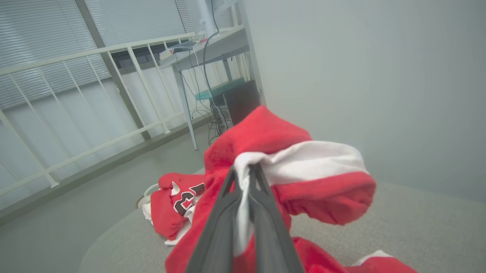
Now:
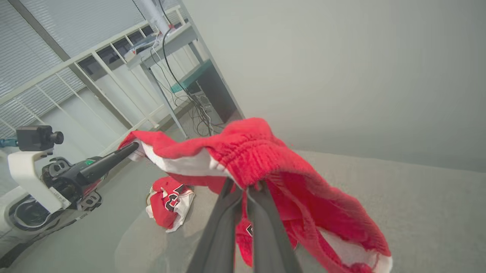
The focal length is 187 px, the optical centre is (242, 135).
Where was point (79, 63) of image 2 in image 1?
[112, 54]
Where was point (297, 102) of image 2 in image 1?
[343, 126]
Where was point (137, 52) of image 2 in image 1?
[174, 52]
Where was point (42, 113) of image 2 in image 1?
[60, 90]
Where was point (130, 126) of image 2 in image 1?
[141, 126]
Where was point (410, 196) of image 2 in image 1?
out of view
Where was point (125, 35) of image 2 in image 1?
[164, 41]
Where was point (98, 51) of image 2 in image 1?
[134, 49]
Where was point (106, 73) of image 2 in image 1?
[135, 70]
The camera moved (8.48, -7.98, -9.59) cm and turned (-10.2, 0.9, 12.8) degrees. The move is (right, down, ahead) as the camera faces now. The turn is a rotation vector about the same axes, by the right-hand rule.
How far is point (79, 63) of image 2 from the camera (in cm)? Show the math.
Same point in image 1: (112, 54)
Lens distortion: too large to triangulate
Depth by eye ≈ 142.5 cm
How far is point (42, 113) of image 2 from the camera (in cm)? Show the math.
Same point in image 1: (60, 90)
Lens distortion: too large to triangulate
Depth by eye ≈ 137.6 cm
